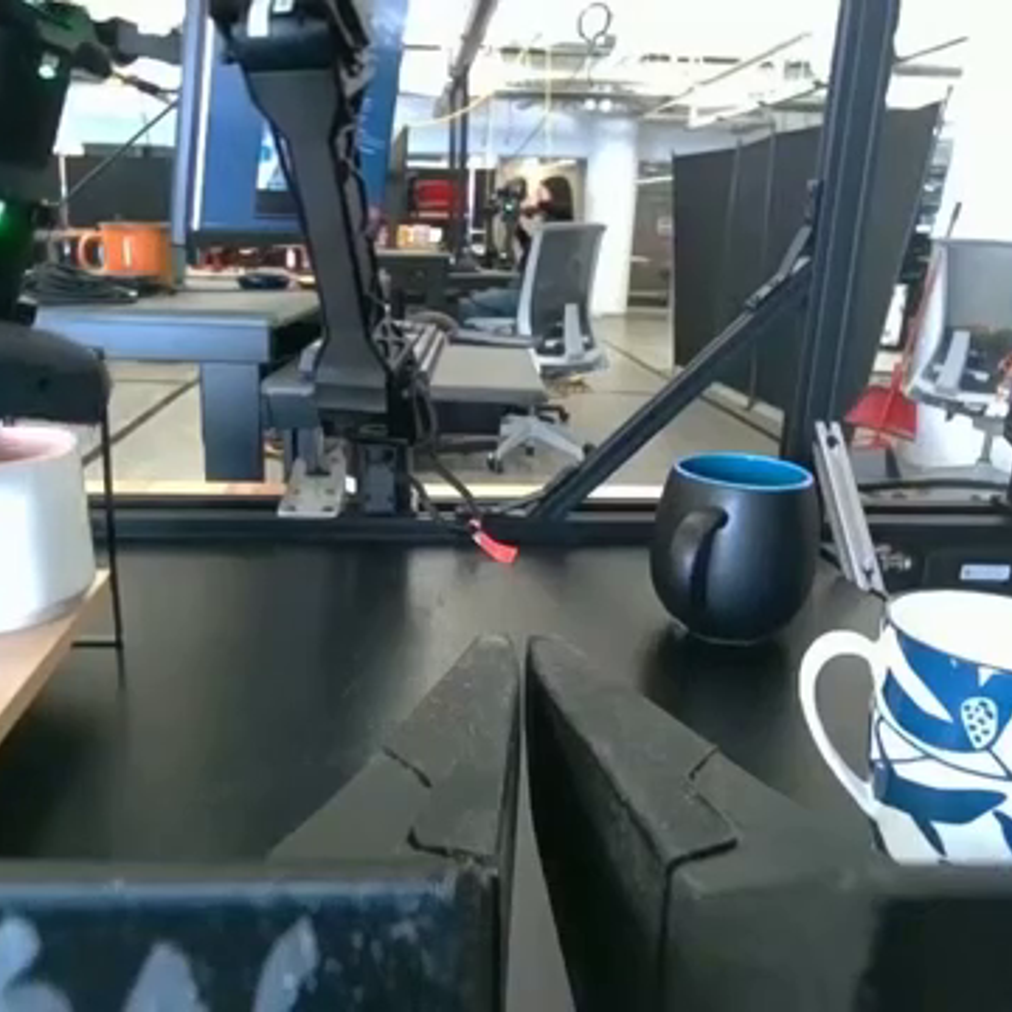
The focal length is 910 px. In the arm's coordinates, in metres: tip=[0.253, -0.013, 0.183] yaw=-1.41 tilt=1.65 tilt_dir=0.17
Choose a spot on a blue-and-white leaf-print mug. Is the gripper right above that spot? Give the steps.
Blue-and-white leaf-print mug: pixel (996, 715)
Where the gripper would land: below the picture
Gap right in the picture ≈ 0.187 m
Gap up in the picture ≈ 0.187 m
Picture right, in the arm's axes = (cos(yaw), sin(yaw)) = (cos(-1.41), sin(-1.41)) = (0.160, -0.987)
Picture up, in the arm's axes = (-sin(yaw), cos(yaw)) = (0.987, 0.160)
Move = gap right × picture right + gap up × picture up = 0.187 × (0.160, -0.987) + 0.187 × (0.987, 0.160) = (0.214, -0.155) m
Target = tip + move = (0.253, -0.013) + (0.214, -0.155) = (0.467, -0.168) m
Distance to move = √(0.214² + (-0.155)²) = 0.264 m
Lined up (within 0.02 m)? 0.264 ≥ 0.02, so no
